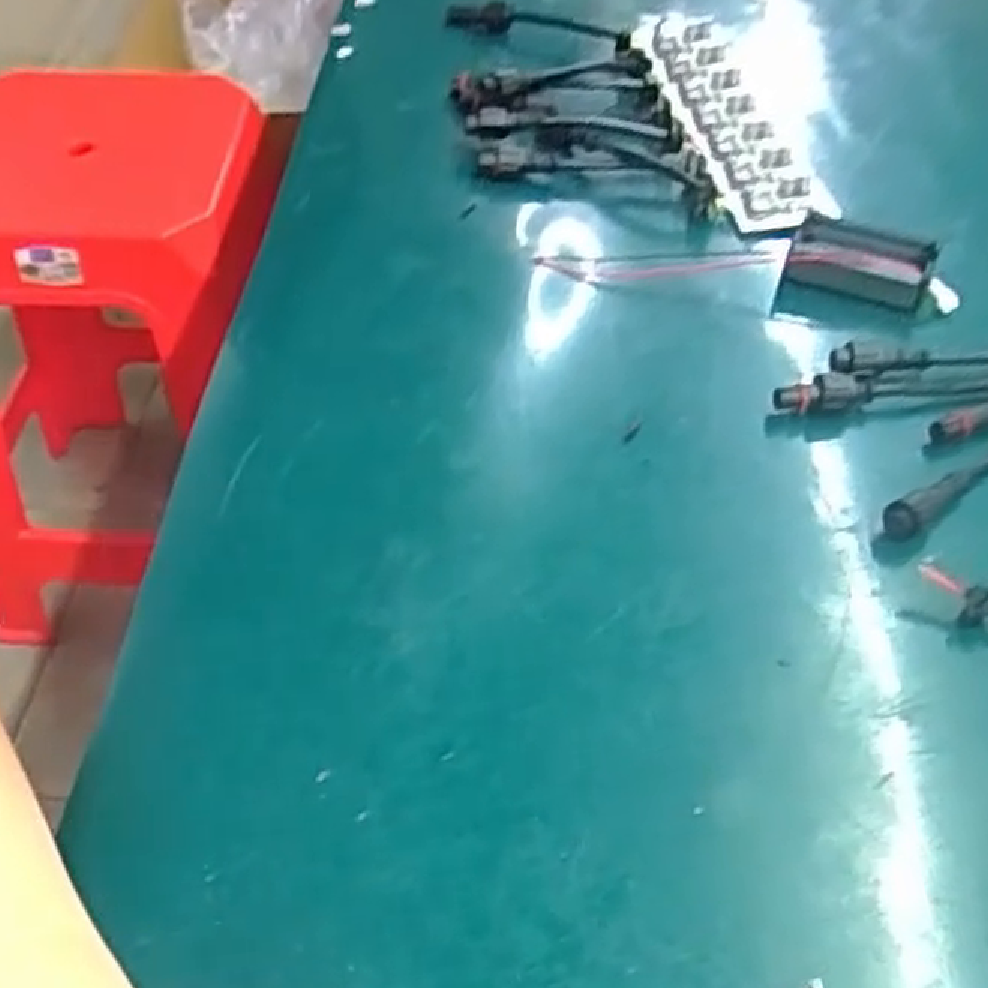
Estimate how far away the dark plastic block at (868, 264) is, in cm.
43.6
